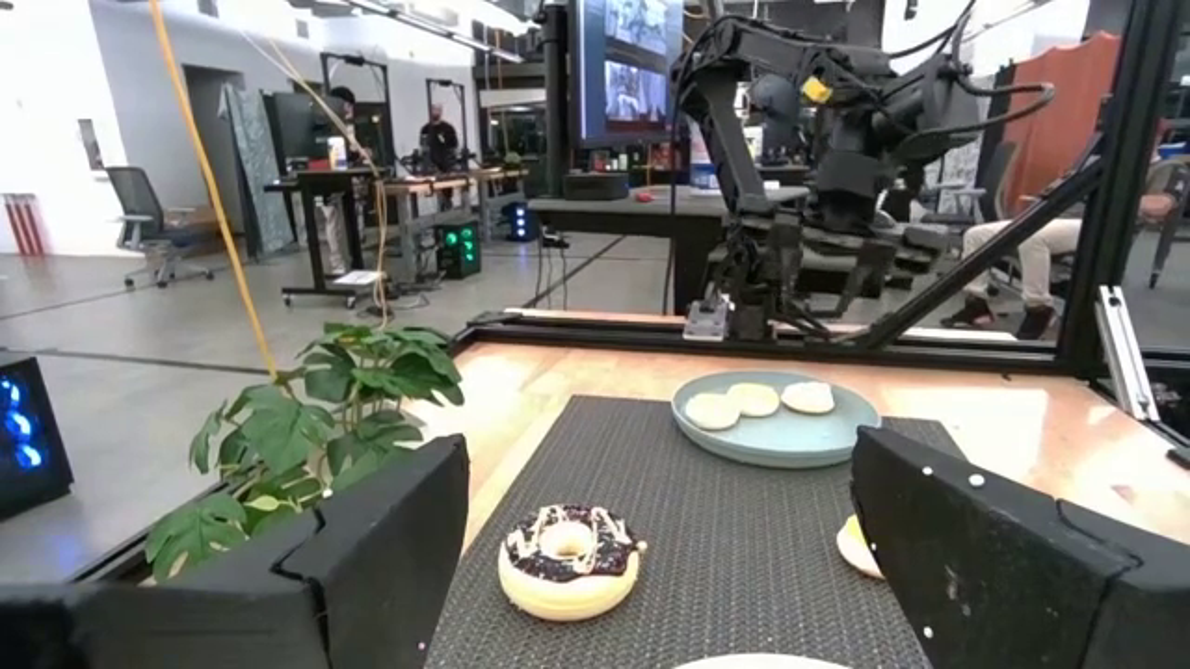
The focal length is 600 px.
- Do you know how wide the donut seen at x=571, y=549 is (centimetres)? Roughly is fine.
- About 8 cm
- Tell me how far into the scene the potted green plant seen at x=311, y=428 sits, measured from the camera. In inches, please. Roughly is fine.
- About 14 in
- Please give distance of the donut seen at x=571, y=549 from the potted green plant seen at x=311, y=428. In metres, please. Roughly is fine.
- About 0.17 m
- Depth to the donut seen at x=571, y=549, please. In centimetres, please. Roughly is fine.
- About 35 cm
